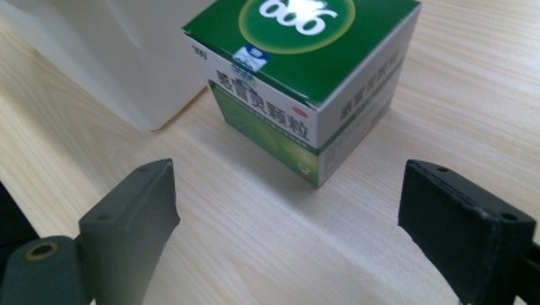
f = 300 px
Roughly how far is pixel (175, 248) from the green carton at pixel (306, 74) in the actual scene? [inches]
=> 4.7 inches.
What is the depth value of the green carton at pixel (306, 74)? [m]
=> 0.122 meters.
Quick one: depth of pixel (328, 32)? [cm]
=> 13.2 centimeters.
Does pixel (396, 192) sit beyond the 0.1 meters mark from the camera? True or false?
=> True.
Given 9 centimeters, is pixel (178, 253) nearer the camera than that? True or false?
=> False.
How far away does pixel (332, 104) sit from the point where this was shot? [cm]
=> 12.1 centimeters.
